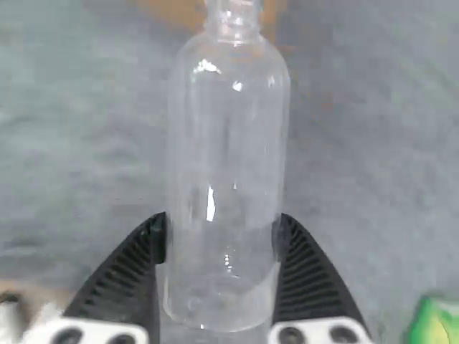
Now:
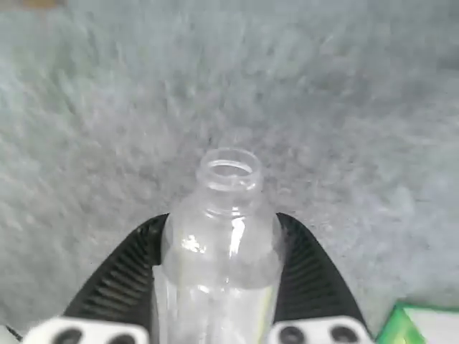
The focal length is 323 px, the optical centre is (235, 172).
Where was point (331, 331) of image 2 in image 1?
on the gripper
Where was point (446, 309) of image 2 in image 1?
out of view
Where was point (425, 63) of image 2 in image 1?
out of view
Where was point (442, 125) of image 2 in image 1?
out of view
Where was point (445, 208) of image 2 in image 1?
out of view
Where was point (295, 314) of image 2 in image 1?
on the gripper
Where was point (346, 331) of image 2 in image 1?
on the gripper
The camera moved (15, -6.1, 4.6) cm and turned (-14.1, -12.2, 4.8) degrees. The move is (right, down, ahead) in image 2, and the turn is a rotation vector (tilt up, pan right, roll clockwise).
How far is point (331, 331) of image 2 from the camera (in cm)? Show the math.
Same point in image 1: it moves with the camera, so can't triangulate
Estimated depth ≈ 7.6 cm
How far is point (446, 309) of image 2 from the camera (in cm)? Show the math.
Same point in image 1: out of view, so can't triangulate
Estimated depth ≈ 24.0 cm
